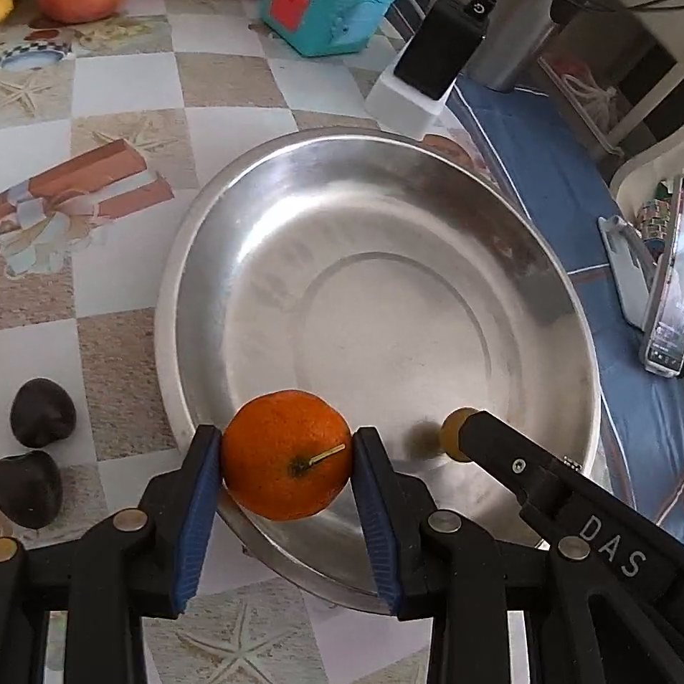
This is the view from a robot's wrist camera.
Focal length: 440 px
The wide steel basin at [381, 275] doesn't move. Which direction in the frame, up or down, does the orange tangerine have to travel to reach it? Up
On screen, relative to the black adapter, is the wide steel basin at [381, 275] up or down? Down
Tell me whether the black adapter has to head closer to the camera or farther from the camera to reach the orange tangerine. Closer
